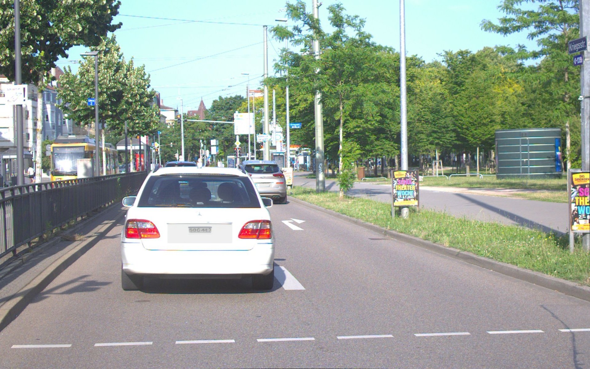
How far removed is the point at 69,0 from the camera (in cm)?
1970

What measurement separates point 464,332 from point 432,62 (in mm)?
65955

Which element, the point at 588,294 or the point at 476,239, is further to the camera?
the point at 476,239

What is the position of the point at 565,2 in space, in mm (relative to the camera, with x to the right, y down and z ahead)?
(8604, -5578, 33253)

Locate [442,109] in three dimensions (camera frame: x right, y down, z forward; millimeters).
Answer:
(10990, -5188, 77316)

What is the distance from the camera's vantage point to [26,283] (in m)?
12.1

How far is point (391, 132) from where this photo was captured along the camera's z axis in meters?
77.6

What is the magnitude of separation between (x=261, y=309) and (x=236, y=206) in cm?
116

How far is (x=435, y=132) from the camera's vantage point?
75791mm

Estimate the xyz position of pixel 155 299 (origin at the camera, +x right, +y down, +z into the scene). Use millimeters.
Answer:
(-1543, 1314, 11780)

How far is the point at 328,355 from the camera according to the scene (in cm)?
831

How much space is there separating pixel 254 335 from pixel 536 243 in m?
8.69

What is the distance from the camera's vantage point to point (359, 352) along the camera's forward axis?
27.9 feet

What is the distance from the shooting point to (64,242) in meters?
17.8

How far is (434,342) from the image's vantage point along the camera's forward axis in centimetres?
892

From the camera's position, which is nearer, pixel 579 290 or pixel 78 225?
pixel 579 290

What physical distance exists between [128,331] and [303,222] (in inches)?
679

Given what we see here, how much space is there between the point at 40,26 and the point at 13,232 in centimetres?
639

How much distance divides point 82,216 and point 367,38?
16.5 meters

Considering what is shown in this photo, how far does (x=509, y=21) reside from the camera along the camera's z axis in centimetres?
3348

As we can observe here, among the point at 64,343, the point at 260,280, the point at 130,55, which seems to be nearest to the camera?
the point at 64,343

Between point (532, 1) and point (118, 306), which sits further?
point (532, 1)

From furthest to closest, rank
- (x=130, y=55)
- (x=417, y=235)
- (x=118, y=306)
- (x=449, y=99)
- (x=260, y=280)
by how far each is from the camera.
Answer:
(x=449, y=99)
(x=130, y=55)
(x=417, y=235)
(x=260, y=280)
(x=118, y=306)
